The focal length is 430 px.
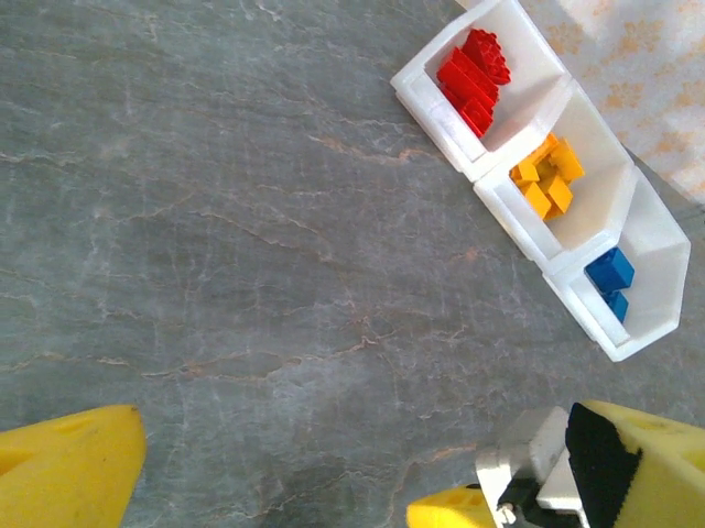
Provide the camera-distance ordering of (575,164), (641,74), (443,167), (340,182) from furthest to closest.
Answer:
(641,74), (575,164), (443,167), (340,182)

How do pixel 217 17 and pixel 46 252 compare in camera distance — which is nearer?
pixel 46 252

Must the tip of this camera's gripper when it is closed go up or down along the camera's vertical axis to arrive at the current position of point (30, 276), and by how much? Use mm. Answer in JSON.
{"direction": "up", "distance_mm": 29}

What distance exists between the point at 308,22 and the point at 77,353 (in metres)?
0.33

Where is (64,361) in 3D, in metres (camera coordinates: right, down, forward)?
(-0.146, 0.050, 0.222)

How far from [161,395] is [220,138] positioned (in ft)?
0.58

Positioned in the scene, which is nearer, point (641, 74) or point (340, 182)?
point (340, 182)

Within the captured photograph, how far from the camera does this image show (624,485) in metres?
0.07

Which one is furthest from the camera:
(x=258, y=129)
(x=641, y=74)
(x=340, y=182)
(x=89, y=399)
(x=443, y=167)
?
(x=641, y=74)

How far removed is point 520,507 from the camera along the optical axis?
0.428 ft

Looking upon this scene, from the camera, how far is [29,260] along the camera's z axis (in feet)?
0.74

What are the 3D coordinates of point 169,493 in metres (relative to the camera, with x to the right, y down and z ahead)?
(-0.095, 0.122, 0.229)

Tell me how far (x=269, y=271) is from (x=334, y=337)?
2.59 inches

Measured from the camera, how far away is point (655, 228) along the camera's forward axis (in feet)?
1.66

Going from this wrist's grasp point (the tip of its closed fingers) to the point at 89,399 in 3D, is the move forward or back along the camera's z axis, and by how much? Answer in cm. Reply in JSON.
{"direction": "forward", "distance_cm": 12.9}

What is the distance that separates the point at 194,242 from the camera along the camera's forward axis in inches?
10.86

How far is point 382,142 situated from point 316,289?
16.2 centimetres

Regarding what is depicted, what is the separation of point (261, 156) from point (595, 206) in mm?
345

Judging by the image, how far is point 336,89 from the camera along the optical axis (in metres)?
0.38

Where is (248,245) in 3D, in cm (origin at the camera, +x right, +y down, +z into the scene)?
(-6.7, -1.3, 29.5)

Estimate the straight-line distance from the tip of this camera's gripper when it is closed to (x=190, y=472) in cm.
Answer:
18.6

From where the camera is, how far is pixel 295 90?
0.36 metres

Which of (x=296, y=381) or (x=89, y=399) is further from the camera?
(x=296, y=381)

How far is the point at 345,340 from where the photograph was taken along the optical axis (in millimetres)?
313

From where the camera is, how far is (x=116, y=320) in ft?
0.79

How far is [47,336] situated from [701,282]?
861 millimetres

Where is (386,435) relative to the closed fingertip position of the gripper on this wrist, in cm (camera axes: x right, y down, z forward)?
(2.7, 8.7, 21.5)
